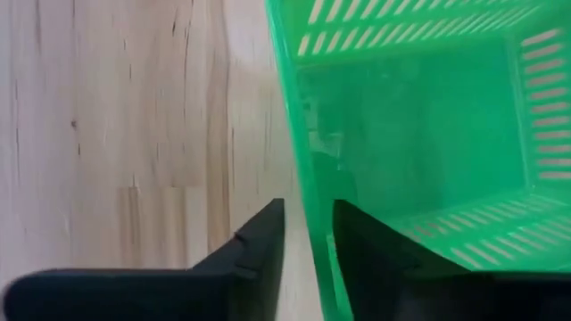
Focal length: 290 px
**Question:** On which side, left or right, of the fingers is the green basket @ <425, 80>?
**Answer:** Right.

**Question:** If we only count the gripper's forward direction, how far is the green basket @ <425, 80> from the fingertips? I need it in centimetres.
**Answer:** About 5.8 cm.

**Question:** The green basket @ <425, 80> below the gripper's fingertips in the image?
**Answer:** No.

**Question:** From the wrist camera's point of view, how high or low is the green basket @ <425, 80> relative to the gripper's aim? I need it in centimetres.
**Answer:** Looks like 4.5 cm up.

